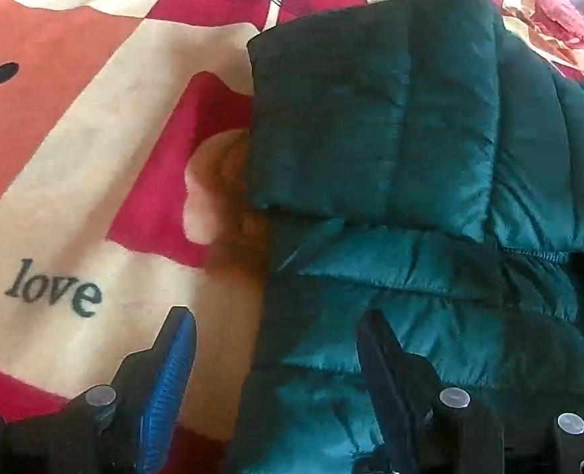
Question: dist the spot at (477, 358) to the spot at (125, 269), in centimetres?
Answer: I get 17.6 cm.

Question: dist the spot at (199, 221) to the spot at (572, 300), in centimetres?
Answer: I get 23.3 cm.

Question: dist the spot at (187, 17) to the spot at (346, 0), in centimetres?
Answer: I get 23.7 cm.

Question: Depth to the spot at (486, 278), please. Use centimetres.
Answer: That's 20.7 cm.

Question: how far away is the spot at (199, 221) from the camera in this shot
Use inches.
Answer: I'd say 8.8 in.

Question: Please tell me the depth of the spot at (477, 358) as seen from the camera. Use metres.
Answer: I'd estimate 0.177 m.

